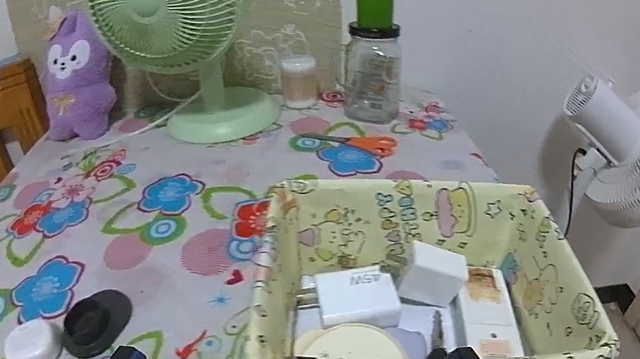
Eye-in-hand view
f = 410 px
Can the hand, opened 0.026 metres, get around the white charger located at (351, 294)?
No

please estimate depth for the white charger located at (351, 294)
Approximately 28.7 centimetres.

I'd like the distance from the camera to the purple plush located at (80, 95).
Roughly 56.0 centimetres.

